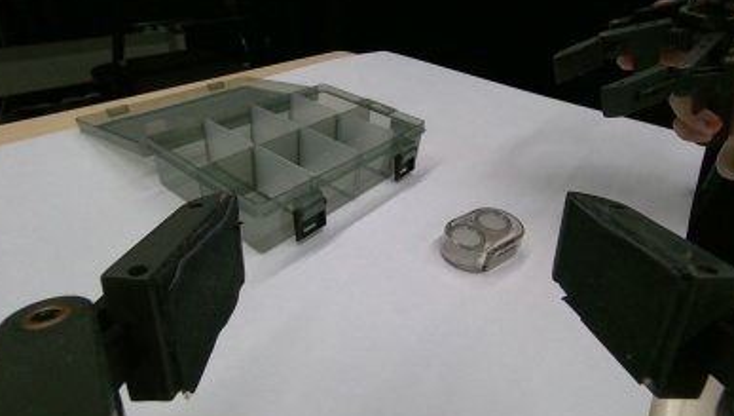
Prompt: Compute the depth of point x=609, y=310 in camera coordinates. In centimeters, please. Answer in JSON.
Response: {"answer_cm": 8}

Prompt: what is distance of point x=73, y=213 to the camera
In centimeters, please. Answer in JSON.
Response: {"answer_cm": 29}

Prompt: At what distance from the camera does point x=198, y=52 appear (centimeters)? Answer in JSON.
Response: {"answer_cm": 129}

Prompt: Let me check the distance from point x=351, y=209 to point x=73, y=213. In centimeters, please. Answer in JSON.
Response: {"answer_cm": 20}

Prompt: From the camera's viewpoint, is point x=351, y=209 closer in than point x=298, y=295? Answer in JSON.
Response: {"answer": false}

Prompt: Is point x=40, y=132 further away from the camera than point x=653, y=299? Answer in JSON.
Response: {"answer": true}

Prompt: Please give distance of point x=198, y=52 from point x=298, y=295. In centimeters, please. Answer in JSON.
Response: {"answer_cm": 126}

